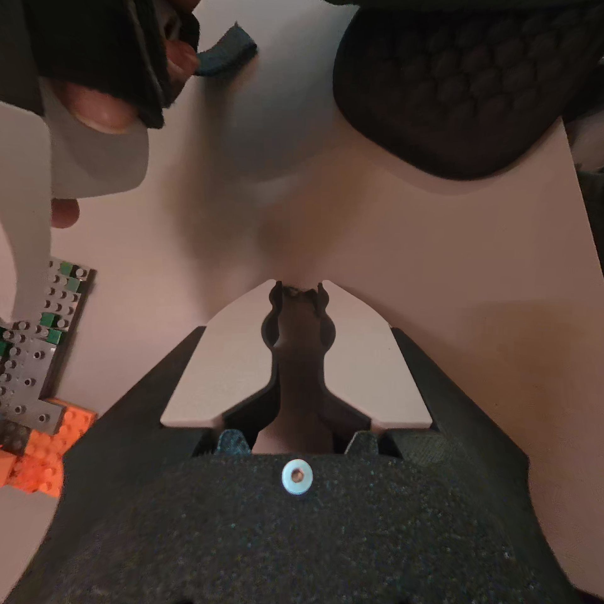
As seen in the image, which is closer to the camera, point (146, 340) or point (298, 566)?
point (298, 566)

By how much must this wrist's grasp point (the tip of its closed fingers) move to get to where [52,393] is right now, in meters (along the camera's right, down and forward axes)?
(-0.149, 0.064, 0.010)

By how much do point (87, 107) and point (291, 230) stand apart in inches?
3.99

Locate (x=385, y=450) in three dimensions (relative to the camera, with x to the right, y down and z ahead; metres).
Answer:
(0.021, 0.037, 0.063)

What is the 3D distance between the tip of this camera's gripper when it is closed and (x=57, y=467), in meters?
0.173

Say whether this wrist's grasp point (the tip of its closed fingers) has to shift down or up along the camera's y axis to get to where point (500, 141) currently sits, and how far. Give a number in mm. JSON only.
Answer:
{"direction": "up", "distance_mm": 74}

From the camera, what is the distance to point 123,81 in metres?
0.063

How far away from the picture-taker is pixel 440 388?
7.2cm

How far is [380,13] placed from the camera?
143mm

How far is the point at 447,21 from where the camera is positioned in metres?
0.137

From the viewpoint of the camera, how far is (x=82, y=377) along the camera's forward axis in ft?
0.501

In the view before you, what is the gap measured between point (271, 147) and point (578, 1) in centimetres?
17.4

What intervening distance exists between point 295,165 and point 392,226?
70 mm

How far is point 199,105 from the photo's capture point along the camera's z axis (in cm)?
16.6

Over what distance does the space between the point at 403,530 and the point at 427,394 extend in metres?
0.035

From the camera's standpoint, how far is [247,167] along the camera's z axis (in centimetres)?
15.9

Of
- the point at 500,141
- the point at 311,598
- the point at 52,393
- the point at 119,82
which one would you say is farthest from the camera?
the point at 52,393

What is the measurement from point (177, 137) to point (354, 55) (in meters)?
0.118

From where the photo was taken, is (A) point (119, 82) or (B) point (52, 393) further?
(B) point (52, 393)

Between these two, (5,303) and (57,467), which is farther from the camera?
(57,467)

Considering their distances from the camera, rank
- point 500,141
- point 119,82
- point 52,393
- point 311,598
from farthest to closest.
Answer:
1. point 52,393
2. point 500,141
3. point 119,82
4. point 311,598

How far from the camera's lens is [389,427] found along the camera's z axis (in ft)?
0.204

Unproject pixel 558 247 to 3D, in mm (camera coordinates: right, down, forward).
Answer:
(140, -30, 139)

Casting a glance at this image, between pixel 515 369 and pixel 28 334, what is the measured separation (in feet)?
0.924

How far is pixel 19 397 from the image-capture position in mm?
147

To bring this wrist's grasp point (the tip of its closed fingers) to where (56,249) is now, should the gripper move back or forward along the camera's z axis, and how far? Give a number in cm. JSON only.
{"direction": "forward", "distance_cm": 2.0}

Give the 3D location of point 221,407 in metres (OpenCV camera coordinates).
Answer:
(-0.021, 0.027, 0.065)
